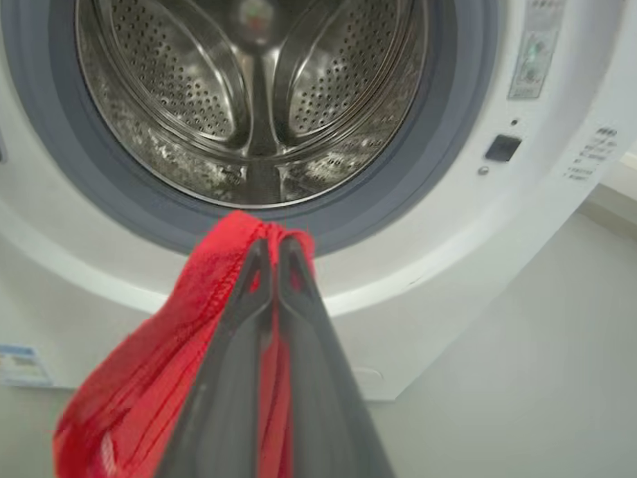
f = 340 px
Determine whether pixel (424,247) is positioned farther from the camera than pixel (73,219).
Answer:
yes
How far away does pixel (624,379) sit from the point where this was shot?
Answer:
808 mm
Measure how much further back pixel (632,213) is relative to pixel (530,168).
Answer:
1120 mm
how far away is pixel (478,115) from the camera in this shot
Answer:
281 mm
